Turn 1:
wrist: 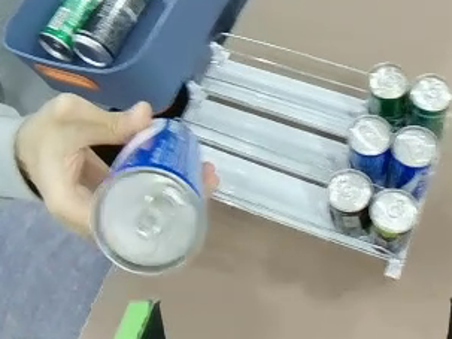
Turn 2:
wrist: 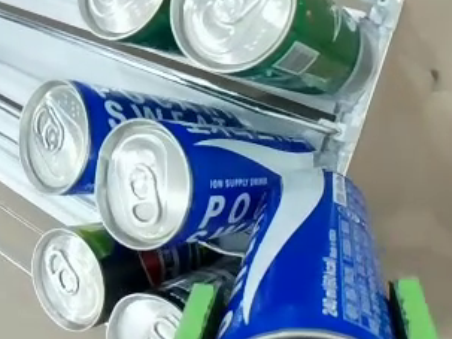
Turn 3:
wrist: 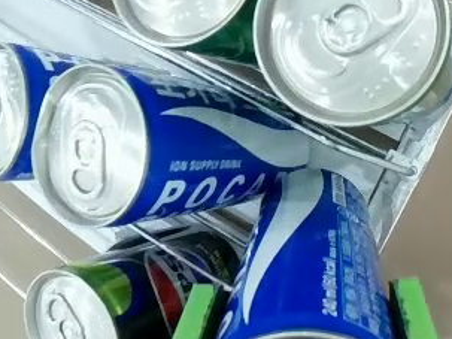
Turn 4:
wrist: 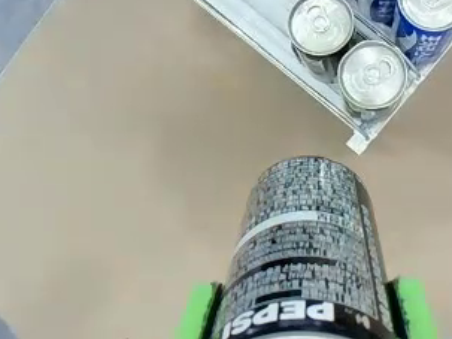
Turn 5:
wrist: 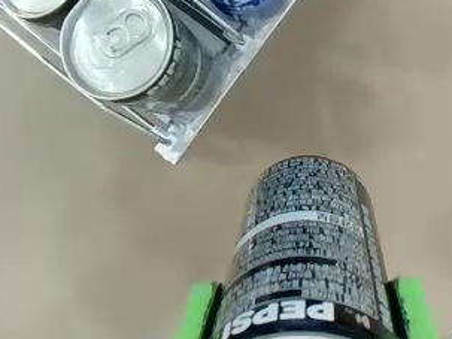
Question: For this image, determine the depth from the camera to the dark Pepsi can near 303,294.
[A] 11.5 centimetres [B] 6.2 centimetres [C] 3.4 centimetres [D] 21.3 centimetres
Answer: [A]

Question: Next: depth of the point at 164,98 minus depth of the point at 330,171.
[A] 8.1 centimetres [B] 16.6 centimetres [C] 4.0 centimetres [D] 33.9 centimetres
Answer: [A]

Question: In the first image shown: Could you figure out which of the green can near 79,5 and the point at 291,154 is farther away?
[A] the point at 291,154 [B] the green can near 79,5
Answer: [A]

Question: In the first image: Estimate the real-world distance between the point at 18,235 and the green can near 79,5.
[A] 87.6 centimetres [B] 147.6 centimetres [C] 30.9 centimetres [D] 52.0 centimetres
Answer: [B]

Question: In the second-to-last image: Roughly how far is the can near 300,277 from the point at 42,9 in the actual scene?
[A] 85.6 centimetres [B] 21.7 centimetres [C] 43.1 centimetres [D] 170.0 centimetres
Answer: [D]

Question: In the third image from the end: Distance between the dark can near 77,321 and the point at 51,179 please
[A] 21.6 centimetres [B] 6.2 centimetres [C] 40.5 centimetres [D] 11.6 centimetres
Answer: [B]

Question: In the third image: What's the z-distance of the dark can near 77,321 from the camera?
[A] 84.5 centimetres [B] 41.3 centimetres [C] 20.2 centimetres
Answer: [C]

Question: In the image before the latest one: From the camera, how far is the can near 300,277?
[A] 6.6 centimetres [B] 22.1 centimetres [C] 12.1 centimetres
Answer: [C]

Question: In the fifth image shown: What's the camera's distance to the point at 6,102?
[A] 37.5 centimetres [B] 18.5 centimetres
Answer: [A]

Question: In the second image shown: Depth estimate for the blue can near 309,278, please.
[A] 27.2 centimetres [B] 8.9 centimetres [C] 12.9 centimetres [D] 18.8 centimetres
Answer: [C]

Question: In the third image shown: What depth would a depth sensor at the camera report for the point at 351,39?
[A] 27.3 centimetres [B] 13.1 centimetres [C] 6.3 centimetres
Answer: [B]

